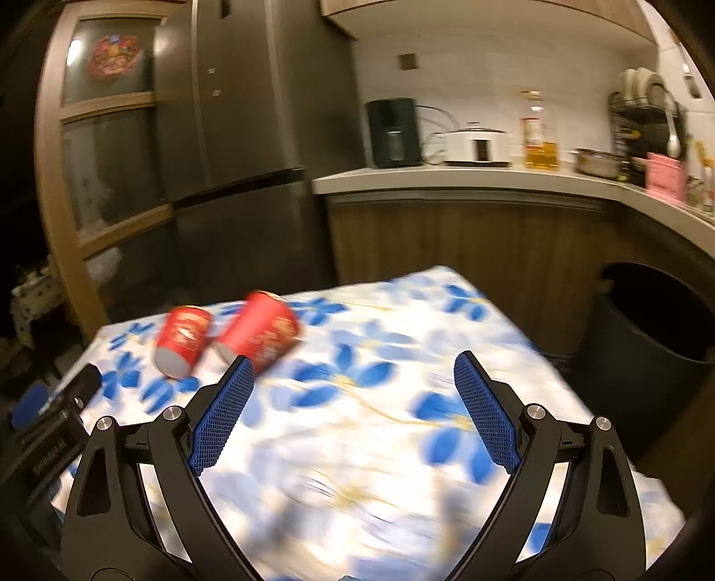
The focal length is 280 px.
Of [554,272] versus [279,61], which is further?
[554,272]

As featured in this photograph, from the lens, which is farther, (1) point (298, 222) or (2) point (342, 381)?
(1) point (298, 222)

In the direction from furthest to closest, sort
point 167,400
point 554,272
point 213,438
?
point 554,272, point 167,400, point 213,438

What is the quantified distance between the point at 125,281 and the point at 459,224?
1.368m

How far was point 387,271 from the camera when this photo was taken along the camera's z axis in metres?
0.915

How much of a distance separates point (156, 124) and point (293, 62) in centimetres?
77.2

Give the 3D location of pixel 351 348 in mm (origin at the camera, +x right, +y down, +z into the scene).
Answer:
(-3, 73, 305)

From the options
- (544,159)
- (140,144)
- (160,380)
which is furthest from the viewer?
(140,144)

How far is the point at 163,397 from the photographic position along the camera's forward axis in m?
0.239

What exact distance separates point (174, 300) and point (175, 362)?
1194 millimetres

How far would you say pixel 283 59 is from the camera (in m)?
0.597

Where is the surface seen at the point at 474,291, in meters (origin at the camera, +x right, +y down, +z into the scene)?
(0.192, 0.011, 0.404)

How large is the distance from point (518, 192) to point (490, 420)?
77.1 cm

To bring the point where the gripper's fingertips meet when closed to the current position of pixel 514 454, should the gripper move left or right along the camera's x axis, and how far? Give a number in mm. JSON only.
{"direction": "right", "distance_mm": 44}

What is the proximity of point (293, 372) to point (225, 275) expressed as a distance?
906mm

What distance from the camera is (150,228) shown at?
3.207ft

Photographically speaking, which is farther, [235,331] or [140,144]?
[140,144]

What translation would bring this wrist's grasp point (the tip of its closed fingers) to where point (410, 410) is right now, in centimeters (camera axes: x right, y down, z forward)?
(4.7, 7.1, 8.2)

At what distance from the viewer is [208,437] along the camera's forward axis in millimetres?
66

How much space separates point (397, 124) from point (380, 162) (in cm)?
17.9

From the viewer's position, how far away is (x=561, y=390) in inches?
8.04

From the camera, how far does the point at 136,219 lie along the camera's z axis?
2.893ft

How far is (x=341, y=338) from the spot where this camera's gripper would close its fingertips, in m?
0.201

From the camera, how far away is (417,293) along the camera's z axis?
16.99 inches

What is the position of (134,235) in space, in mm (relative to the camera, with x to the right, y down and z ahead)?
(-963, -214, 893)

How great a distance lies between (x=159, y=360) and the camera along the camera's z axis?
253 millimetres

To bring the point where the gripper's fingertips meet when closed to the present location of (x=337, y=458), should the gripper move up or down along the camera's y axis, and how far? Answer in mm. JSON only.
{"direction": "down", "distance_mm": 96}
